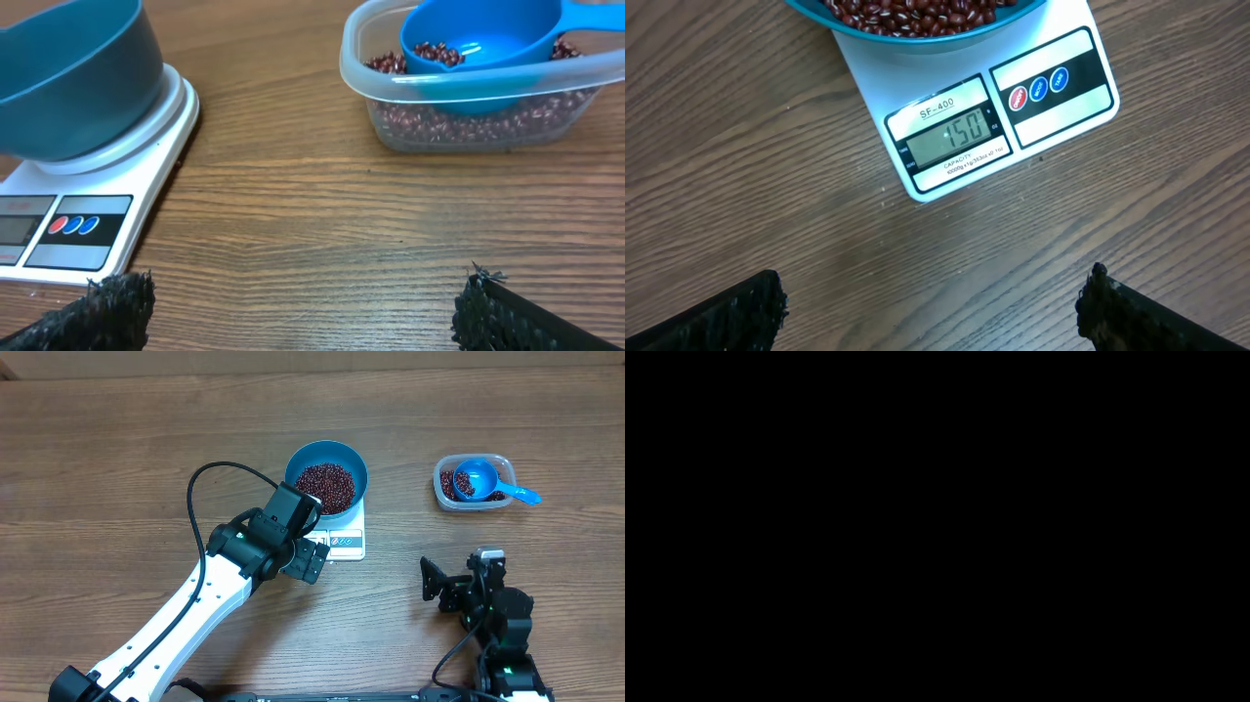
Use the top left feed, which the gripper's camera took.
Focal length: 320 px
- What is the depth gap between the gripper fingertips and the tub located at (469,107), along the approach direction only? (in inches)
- 4.2 inches
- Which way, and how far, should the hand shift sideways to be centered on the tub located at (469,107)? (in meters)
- Right: 0.089 meters
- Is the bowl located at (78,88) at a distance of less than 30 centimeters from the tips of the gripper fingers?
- Yep
